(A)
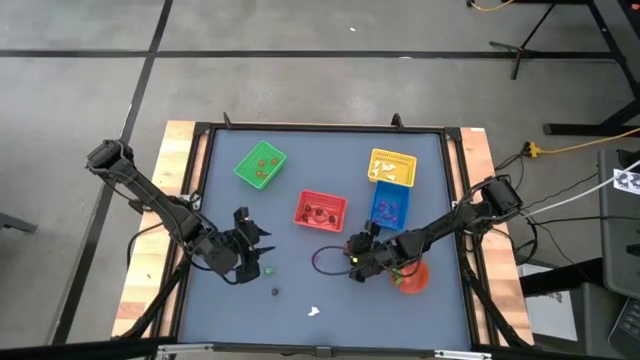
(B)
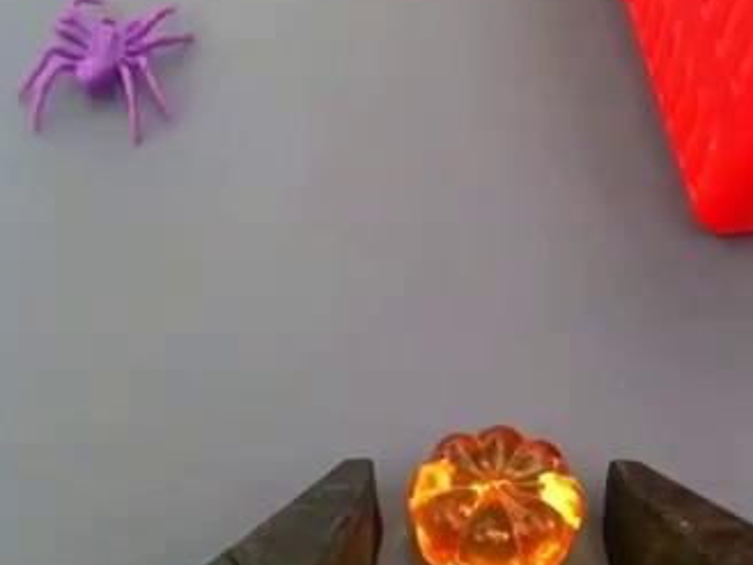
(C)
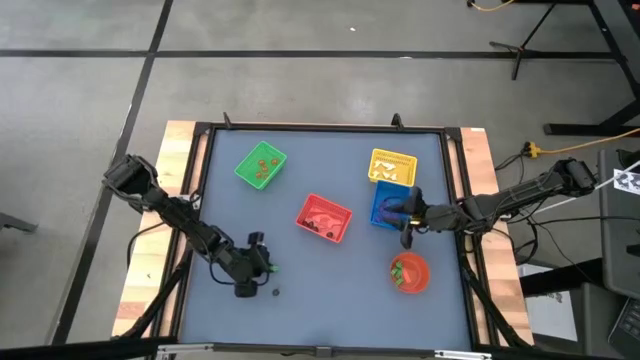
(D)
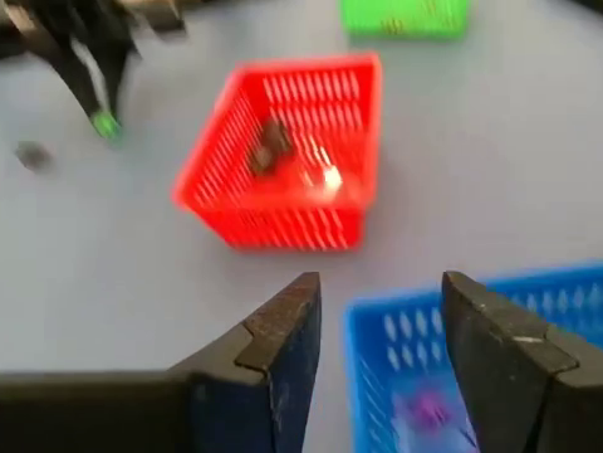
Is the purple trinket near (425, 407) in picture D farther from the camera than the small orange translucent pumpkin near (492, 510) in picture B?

Yes.

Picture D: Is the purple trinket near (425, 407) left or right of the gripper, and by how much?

Right: 3.0 cm.

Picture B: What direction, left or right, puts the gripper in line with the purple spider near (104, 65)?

Left.

